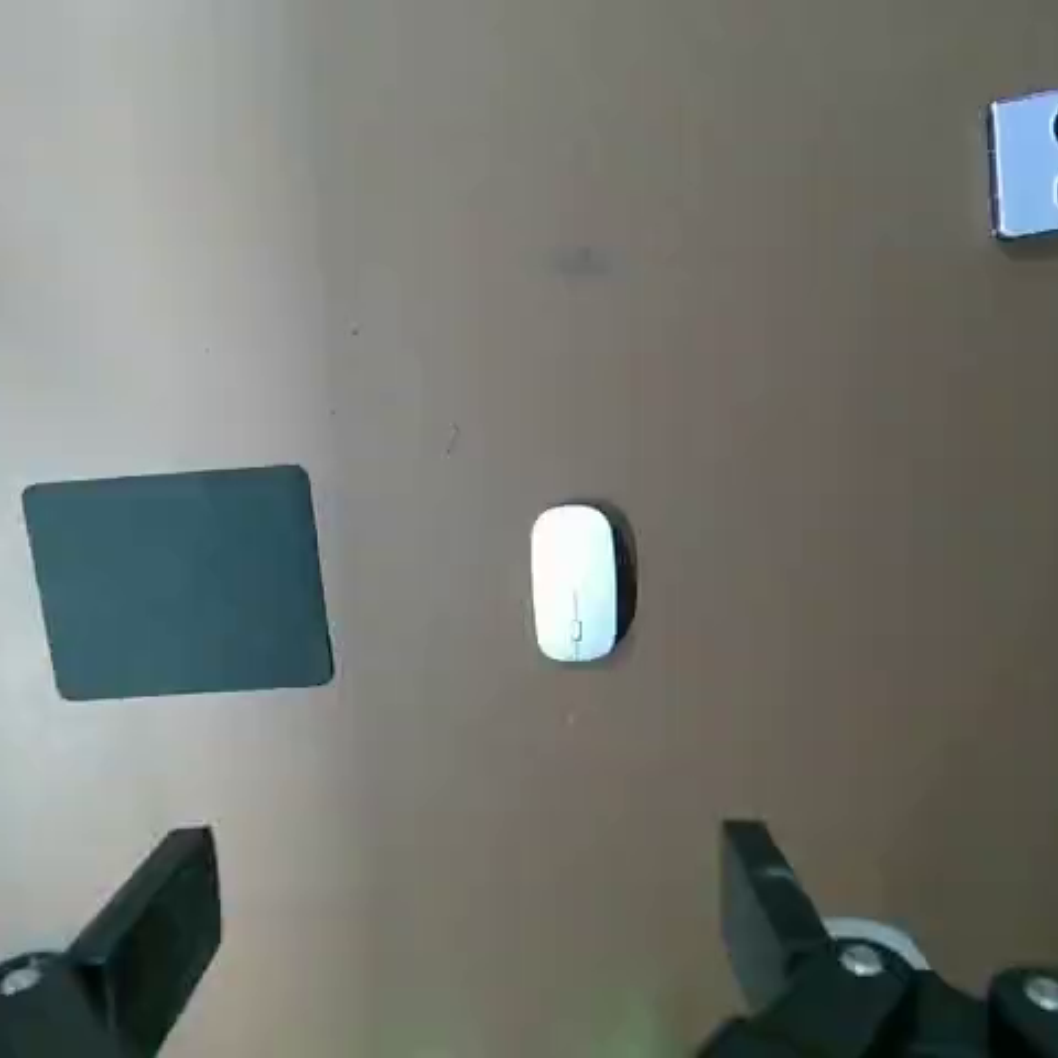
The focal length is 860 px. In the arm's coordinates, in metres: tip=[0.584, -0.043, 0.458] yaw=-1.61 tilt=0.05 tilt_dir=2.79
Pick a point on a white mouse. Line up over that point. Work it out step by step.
White mouse: at (571, 538)
Spot straight below the gripper: (523, 502)
Error right in the image ~ 0.034 m
Error up in the image ~ -0.024 m
Image right, in the arm's axes = (cos(yaw), sin(yaw)) = (cos(-1.61), sin(-1.61)) = (-0.039, -0.999)
Image up, in the arm's axes = (-sin(yaw), cos(yaw)) = (0.999, -0.039)
Move = error right * image right + error up * image up = 0.034 * (-0.039, -0.999) + (-0.024) * (0.999, -0.039) = (-0.025, -0.033) m
New position = tip + move = (0.584, -0.043) + (-0.025, -0.033) = (0.559, -0.076) m
Length of the move = sqrt((-0.025)**2 + (-0.033)**2) = 0.041 m
Lined up to begin with (within 0.02 m)? 0.041 >= 0.02, so no
